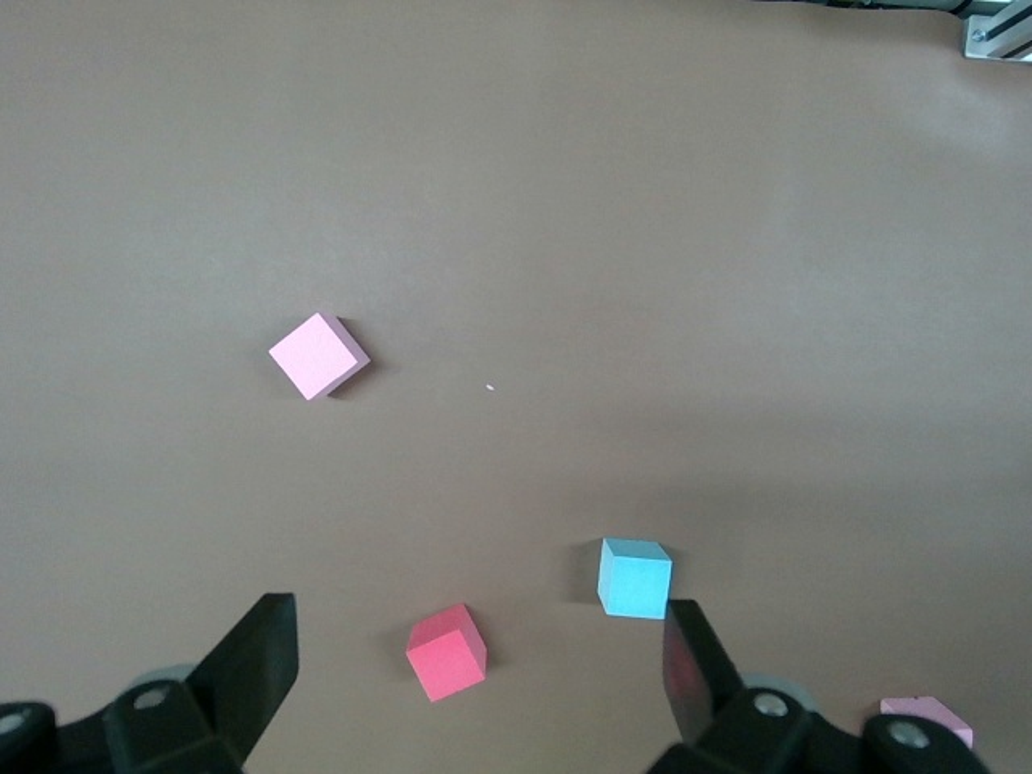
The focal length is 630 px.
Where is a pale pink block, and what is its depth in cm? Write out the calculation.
Position in the image: (320, 355)
Edge pixels: (290, 379), (347, 333)
Span in pixels = √((347 − 290)² + (379 − 333)²) = 73 px
True span ≈ 6.8 cm
Depth = focal length × true span ÷ span in pixels = 630 × 6.8 ÷ 73 = 58.7 cm
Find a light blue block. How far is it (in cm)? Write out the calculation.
Position in the image: (636, 568)
Edge pixels: (632, 617), (637, 541)
Span in pixels = √((637 − 632)² + (617 − 541)²) = 76 px
True span ≈ 7.5 cm
Depth = focal length × true span ÷ span in pixels = 630 × 7.5 ÷ 76 = 62.2 cm
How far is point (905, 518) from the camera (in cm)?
68.1
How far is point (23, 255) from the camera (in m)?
0.63
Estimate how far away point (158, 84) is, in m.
0.62
